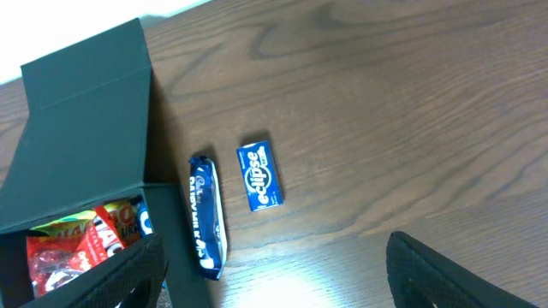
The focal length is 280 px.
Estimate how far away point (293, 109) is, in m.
0.348
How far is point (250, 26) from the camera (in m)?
0.366
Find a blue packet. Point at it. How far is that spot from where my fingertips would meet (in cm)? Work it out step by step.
Where the fingertips would meet: at (270, 254), depth: about 9.5 cm
Blue packet: at (208, 222), depth: about 33.1 cm
Forward = object depth - fingertip depth = 33.1 - 9.5 = 23.6 cm
Right of the fingertips: about -7.5 cm
Down from the fingertips: about 4.9 cm
Total distance = sqrt(forward^2 + right^2 + down^2) = sqrt(23.6^2 + (-7.5)^2 + 4.9^2) = 25.2 cm
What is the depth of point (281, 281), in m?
0.335
